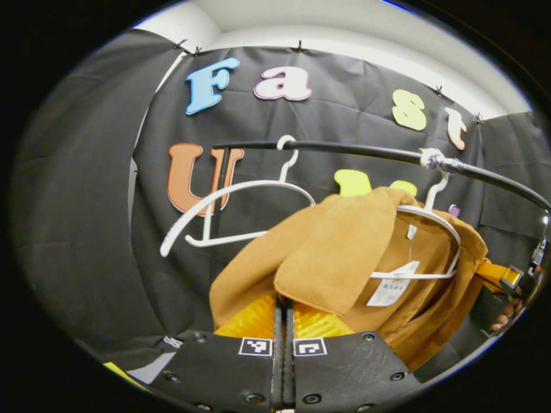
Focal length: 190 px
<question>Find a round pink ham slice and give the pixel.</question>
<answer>Not found</answer>
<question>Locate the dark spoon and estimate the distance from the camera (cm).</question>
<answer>Dark spoon not found</answer>
<question>What's farther from the viewpoint: the spot at (237, 146) or the spot at (203, 96)?</question>
<answer>The spot at (203, 96)</answer>
<question>What's the depth of the black rail at (356, 151) in this frame?</question>
<answer>22.0cm</answer>
<question>Give the depth of the brown garment at (379, 252) relative to the camera.</question>
<answer>11.3cm</answer>
<question>What's the camera depth reading for the spot at (354, 174)?</question>
<answer>55.4cm</answer>
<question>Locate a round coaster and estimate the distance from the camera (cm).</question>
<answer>Not in the image</answer>
